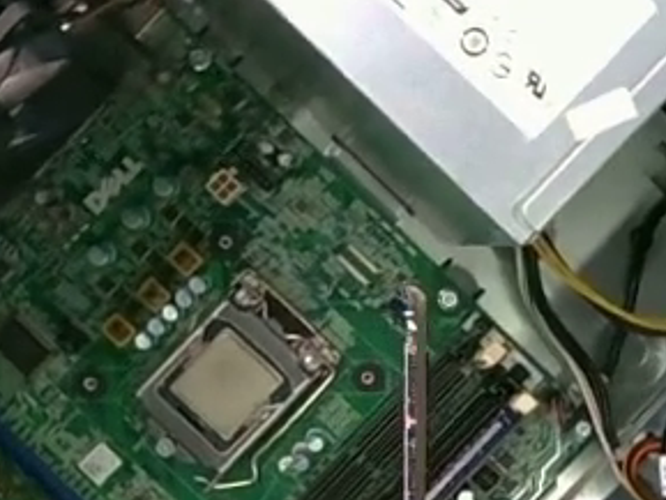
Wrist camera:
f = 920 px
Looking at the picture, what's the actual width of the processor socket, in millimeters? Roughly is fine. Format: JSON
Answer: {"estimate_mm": 66}
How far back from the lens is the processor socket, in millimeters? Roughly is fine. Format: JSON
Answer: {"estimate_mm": 344}
